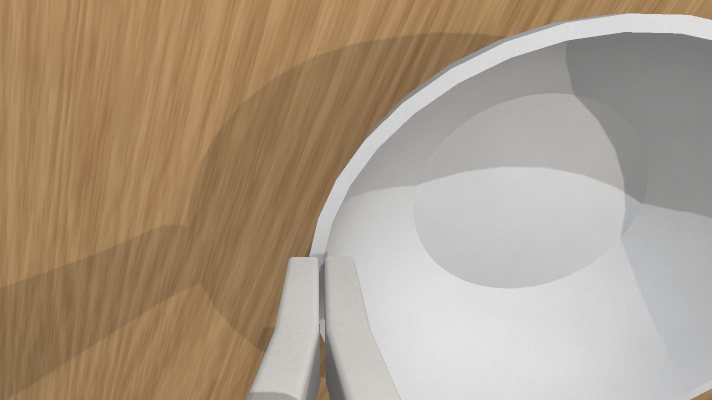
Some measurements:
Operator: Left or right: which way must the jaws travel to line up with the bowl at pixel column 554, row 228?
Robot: Right
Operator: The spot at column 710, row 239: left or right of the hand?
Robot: Right
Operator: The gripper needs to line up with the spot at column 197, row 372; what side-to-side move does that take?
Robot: Left: 0.041 metres
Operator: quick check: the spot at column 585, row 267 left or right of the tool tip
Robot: Right
